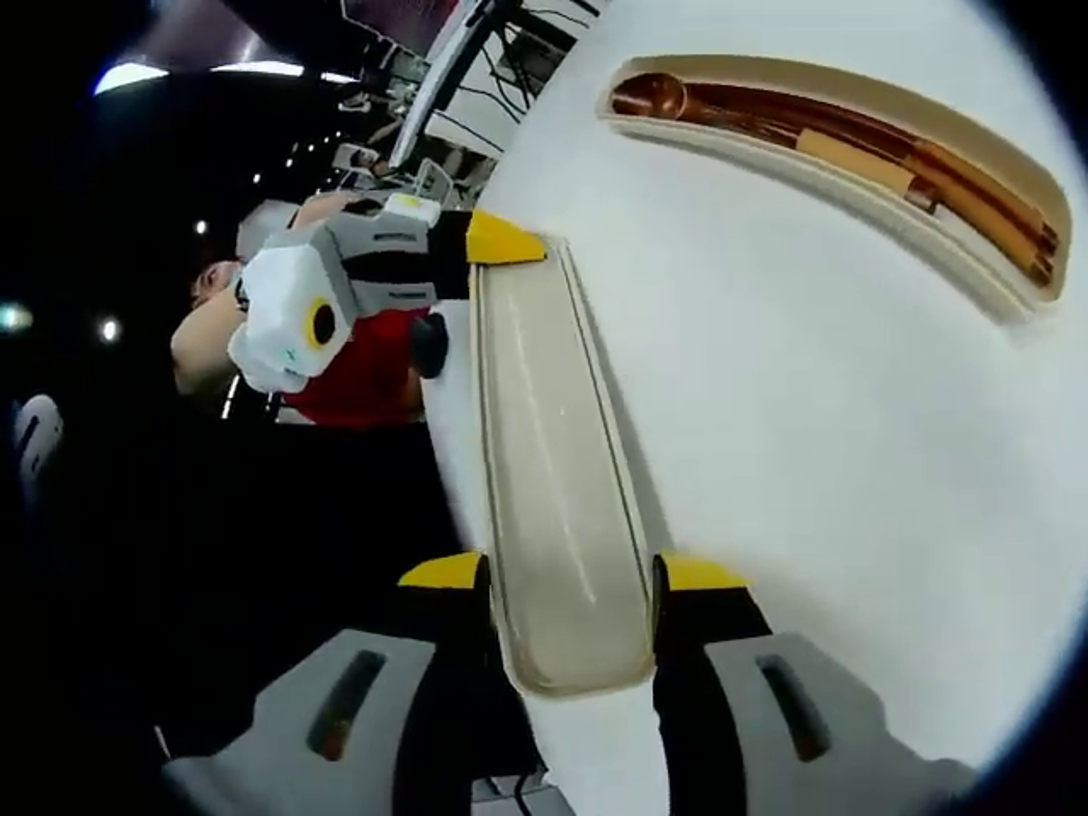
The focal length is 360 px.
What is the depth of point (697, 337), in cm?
13.3
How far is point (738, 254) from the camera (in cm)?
11.9
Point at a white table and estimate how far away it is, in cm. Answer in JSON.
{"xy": [816, 441], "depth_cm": 9.1}
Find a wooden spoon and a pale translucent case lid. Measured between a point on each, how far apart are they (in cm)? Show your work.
Wooden spoon: at (655, 96), depth ≈ 13.5 cm
Pale translucent case lid: at (548, 459), depth ≈ 13.4 cm
Difference across the image ≈ 18.9 cm
Depth difference = 13.5 - 13.4 = 0.1 cm
Total distance = √(difference across the image² + depth difference²) = √(18.9² + 0.1²) = 18.9 cm
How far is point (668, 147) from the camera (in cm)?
15.0
